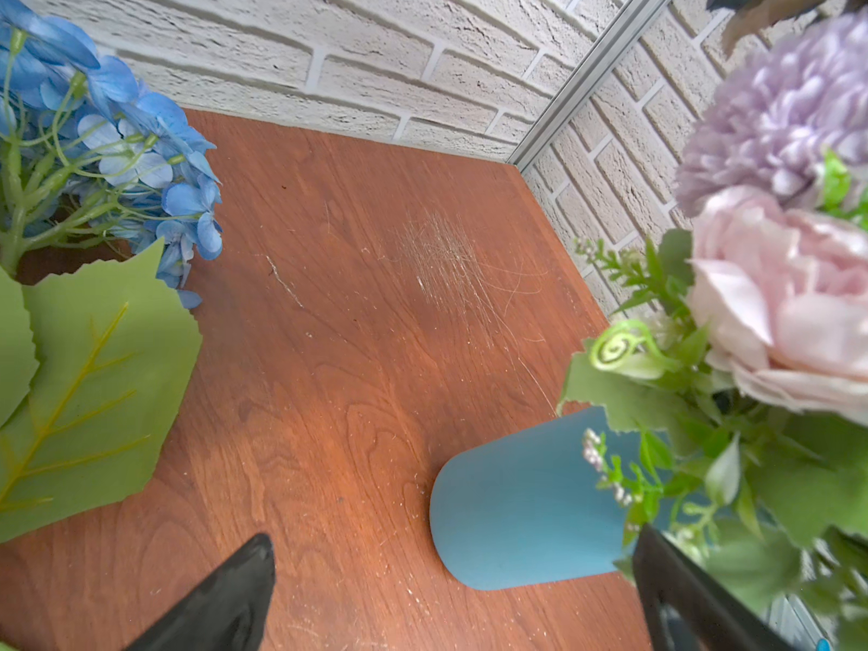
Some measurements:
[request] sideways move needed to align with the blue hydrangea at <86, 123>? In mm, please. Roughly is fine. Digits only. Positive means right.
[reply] -205
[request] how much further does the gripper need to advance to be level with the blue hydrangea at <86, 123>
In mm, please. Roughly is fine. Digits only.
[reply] 175
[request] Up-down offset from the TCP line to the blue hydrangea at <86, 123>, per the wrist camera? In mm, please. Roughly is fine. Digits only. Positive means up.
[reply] 98
